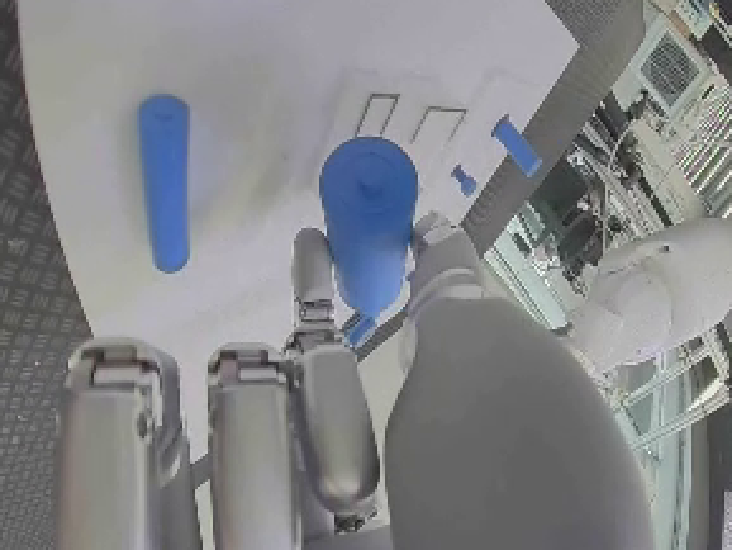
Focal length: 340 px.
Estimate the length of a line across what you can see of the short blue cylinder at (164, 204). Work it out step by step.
True span: about 4.8 cm
Edges: (164, 95), (164, 269)
Span in the image = 269 - 95 = 174 px
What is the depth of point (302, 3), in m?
0.090
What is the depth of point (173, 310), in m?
0.147
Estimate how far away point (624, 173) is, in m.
0.673
